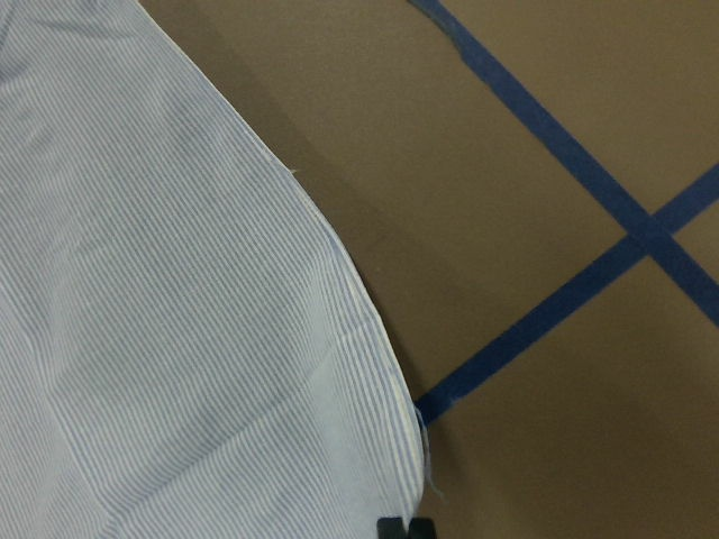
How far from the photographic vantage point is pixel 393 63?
22.4 centimetres

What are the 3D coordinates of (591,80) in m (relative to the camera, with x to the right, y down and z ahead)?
(0.090, -0.073, 0.202)

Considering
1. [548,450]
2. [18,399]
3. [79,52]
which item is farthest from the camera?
[79,52]

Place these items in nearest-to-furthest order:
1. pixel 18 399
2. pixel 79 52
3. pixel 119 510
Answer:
pixel 119 510
pixel 18 399
pixel 79 52

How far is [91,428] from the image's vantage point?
0.23 m

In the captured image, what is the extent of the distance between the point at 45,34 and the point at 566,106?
0.26 m

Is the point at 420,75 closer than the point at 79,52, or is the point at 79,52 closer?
the point at 420,75

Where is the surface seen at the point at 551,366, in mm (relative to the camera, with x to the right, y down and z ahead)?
(71, 37, 194)

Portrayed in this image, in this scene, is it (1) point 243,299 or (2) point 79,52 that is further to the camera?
(2) point 79,52

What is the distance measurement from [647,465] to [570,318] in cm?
5.7

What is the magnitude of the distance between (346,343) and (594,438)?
9.6 centimetres

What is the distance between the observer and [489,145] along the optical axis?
20.9 cm

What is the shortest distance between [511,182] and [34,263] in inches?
8.70

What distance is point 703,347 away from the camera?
0.597 feet

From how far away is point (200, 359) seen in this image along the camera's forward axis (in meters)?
0.22

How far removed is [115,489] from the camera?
217mm

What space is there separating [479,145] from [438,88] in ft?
0.10

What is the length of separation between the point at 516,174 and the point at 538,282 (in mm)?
43

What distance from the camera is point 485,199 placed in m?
0.21

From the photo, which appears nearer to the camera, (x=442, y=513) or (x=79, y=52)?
(x=442, y=513)

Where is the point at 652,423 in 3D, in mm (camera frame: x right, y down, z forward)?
(103, 55, 183)

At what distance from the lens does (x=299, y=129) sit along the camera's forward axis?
23.2cm

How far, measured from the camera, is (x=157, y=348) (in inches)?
8.85
